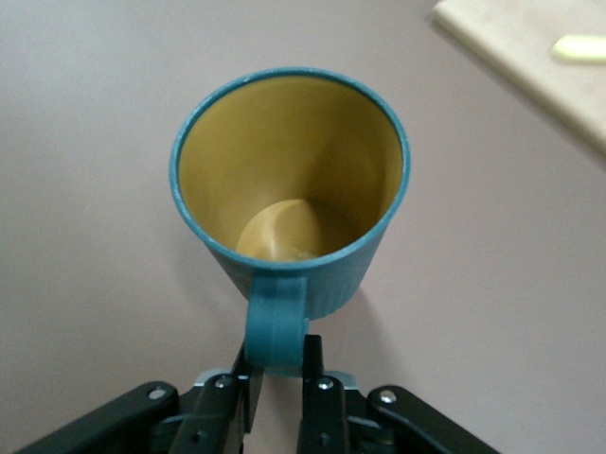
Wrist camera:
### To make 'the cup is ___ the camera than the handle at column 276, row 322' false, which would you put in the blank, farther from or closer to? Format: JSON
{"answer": "closer to"}

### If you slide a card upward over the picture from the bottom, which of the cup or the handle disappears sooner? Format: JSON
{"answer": "the handle"}

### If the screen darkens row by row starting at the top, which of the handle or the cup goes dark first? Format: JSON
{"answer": "the cup"}

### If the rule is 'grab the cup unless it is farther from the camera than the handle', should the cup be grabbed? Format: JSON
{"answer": "no"}

